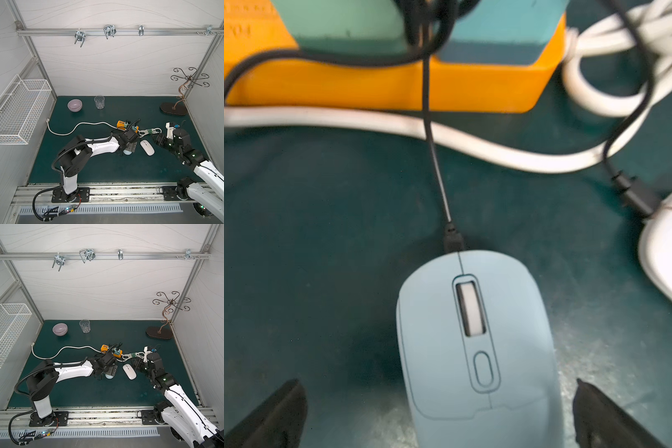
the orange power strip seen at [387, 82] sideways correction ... left: 2.0 centimetres
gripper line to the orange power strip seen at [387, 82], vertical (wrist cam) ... up: 9.1 centimetres
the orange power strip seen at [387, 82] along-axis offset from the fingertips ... 6.8 centimetres
